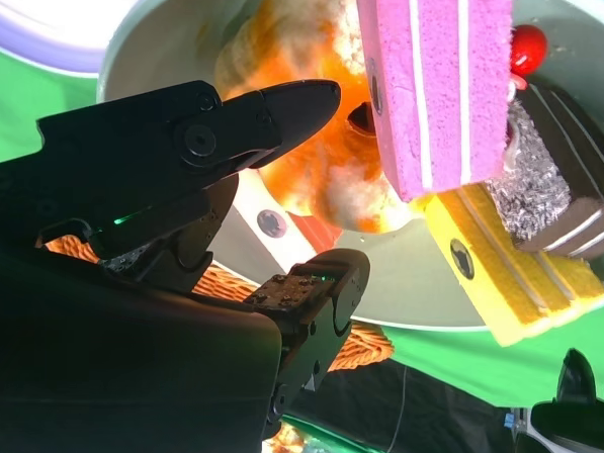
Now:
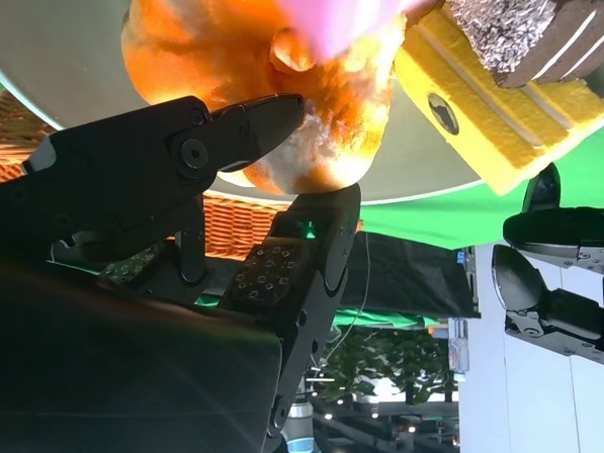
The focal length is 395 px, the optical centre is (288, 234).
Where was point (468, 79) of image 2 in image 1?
[489, 236]
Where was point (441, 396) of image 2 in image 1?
out of view
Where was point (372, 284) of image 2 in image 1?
[404, 425]
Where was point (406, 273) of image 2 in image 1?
[444, 423]
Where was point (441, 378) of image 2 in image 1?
out of view
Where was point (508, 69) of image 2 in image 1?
[525, 235]
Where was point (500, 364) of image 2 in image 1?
out of view
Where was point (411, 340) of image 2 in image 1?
out of view
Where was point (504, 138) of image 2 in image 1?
[513, 293]
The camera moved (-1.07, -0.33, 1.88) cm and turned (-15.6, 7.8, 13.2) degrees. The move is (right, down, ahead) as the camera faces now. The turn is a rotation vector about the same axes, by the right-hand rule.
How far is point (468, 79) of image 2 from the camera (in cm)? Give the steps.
Match in image 1: (489, 236)
Lens distortion: small
With the camera's turn undone = (489, 236) rotated by (15.6, -7.8, -13.2) degrees = (417, 89)
Disparity in x = 417 - 468 = -51 px
Pixels from centre = 417 - 288 = 129 px
Depth = (focal length × move right - pixels from centre × move ahead) / disparity = (395 × (-1.07) - 129 × 1.88) / (-51) = (-422.65 - 242.52) / (-51) = -665.17 / (-51) = 13.0 cm
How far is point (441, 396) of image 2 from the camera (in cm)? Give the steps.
Match in image 1: out of view, so can't triangulate
Estimated depth ≈ 417.6 cm
